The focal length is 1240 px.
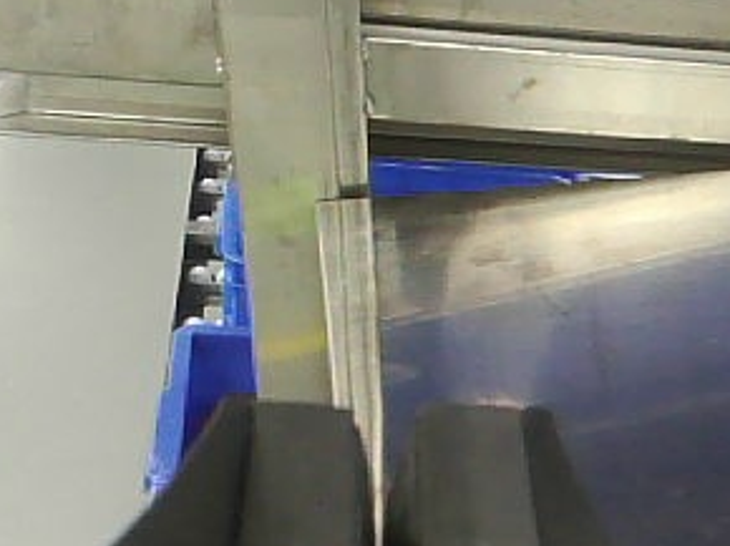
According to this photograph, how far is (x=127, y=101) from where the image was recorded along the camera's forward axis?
1.991 feet

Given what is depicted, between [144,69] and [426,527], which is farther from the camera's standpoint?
[144,69]

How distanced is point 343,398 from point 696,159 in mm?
265

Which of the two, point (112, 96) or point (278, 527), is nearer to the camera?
point (278, 527)

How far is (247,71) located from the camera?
0.555 metres

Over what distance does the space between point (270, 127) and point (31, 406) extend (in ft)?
4.004

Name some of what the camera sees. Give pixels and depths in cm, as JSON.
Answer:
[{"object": "steel post", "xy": [288, 46], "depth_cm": 55.2}]

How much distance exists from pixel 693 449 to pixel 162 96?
329 millimetres

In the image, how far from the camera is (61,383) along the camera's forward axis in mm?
1747

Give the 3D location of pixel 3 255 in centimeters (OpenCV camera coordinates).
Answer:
(-63.1, -3.2, 218.2)

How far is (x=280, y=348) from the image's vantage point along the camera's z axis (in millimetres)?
569

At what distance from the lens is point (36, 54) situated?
23.32 inches

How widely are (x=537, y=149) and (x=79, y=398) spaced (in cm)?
121.4

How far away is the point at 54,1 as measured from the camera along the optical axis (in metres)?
0.583

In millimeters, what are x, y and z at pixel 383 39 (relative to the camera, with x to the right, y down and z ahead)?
(9, -108, 572)

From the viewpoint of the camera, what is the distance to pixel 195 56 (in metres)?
0.593

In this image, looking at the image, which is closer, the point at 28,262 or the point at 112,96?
the point at 112,96

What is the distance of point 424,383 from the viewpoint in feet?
1.384
